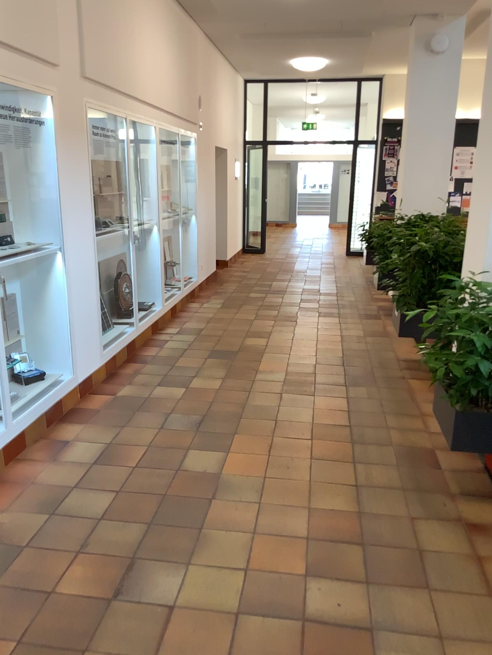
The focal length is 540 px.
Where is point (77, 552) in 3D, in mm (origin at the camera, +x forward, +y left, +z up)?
(2414, 747, -1035)

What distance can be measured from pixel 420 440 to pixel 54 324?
2654mm

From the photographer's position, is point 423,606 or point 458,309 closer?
point 423,606

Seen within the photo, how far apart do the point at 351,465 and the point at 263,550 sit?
35.6 inches

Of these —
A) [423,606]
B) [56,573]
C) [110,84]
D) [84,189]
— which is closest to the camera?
[423,606]

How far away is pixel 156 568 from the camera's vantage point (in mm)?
2326

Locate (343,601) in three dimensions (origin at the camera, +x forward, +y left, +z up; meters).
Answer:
(2.15, -0.39, -1.11)

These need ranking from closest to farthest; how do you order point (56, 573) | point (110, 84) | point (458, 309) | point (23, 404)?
point (56, 573)
point (458, 309)
point (23, 404)
point (110, 84)

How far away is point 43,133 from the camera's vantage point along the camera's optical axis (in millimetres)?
3602

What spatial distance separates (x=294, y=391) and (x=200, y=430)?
3.13 feet

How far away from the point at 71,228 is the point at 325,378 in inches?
90.5

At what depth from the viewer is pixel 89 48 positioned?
394cm

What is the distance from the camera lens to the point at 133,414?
12.5ft

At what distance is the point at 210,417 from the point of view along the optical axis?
3803 mm

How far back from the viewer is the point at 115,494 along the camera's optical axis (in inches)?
113

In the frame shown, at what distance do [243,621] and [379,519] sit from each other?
0.92m

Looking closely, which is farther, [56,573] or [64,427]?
[64,427]

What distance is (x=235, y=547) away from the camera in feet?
8.09

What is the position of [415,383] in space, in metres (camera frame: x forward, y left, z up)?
(4.37, -1.37, -0.51)

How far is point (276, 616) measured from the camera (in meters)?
2.07

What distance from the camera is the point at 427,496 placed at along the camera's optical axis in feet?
9.39

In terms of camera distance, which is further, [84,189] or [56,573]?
[84,189]

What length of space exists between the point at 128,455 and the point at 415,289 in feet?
8.77
